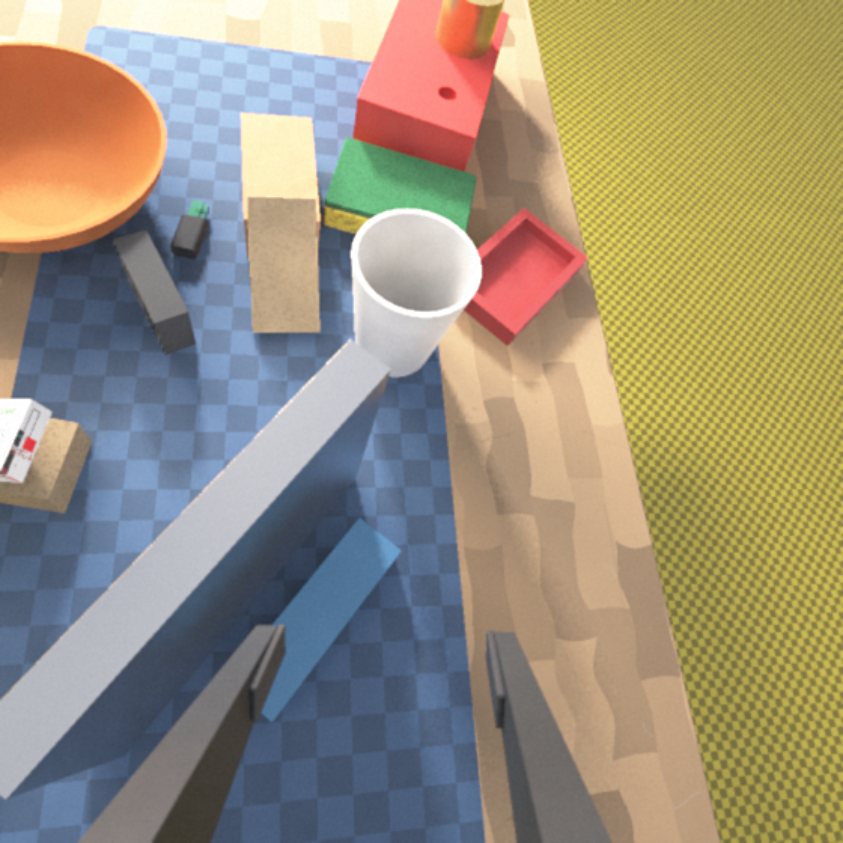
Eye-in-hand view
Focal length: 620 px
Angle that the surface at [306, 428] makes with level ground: 0°
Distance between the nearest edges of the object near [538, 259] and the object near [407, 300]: 33 mm
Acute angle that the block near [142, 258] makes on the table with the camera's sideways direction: 59°
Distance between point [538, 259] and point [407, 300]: 125 mm
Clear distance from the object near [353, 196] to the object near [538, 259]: 10 mm
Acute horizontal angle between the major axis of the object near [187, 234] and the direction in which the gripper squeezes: 84°
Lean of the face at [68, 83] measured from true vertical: 33°
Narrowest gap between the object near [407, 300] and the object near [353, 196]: 55 mm
